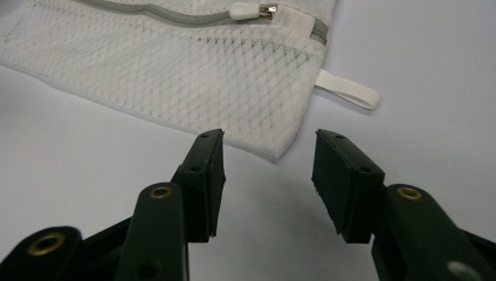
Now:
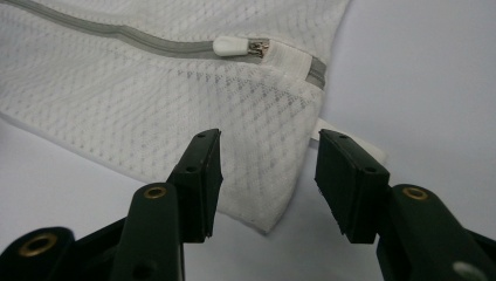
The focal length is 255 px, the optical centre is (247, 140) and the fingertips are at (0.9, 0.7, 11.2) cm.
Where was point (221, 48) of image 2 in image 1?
[236, 12]
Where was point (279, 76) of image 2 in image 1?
[286, 34]
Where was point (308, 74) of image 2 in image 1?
[311, 32]
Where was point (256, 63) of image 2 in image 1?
[266, 24]
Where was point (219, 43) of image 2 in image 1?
[234, 8]
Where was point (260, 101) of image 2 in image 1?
[270, 56]
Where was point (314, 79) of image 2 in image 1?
[317, 37]
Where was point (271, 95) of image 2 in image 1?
[280, 50]
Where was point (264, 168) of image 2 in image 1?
[274, 108]
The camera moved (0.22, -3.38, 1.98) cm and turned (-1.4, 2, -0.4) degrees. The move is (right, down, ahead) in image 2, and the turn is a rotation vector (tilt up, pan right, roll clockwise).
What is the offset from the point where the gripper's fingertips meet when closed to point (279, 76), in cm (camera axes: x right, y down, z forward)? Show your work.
Match in image 1: (286, 34)
Lens distortion: small
With the camera's turn undone = (286, 34) rotated by (1.4, -2, 0.4) degrees = (278, 27)
Shift in y = 27 − 76 = -49 px
Pixels from centre = 27 − 140 = -113 px
Depth = (focal length × move down − pixels from centre × move ahead) / shift = (255 × (-3.38) − (-113) × 1.98) / (-49) = (-861.9 − (-223.74)) / (-49) = -638.16 / (-49) = 13.0 cm
Right of the camera = (x − centre x) × depth / focal length = (279 − 247) × 13.0 / 255 = 1.6 cm
Down from the camera = (y − centre y) × depth / focal length = (76 − 140) × 13.0 / 255 = -3.3 cm
From the fingertips = (right, down, depth) − fingertips = (1.6, -3.3, 13.0) − (0.9, 0.7, 11.2) = (0.7, -4.0, 1.8) cm
If I closed now, would that point be between the fingertips? no
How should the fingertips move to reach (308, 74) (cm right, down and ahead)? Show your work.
Match in image 1: (311, 32)
Lens distortion: small
With the camera's turn undone = (311, 32) rotated by (1.4, -2, 0.4) degrees = (303, 26)
Shift in y = 26 − 74 = -48 px
Pixels from centre = 26 − 140 = -114 px
Depth = (focal length × move down − pixels from centre × move ahead) / shift = (255 × (-3.38) − (-114) × 1.98) / (-48) = (-861.9 − (-225.72)) / (-48) = -636.18 / (-48) = 13.3 cm
Right of the camera = (x − centre x) × depth / focal length = (308 − 247) × 13.3 / 255 = 3.2 cm
Down from the camera = (y − centre y) × depth / focal length = (74 − 140) × 13.3 / 255 = -3.4 cm
From the fingertips = (right, down, depth) − fingertips = (3.2, -3.4, 13.3) − (0.9, 0.7, 11.2) = (2.3, -4.1, 2.1) cm
If I closed now, would that point be between the fingertips? no
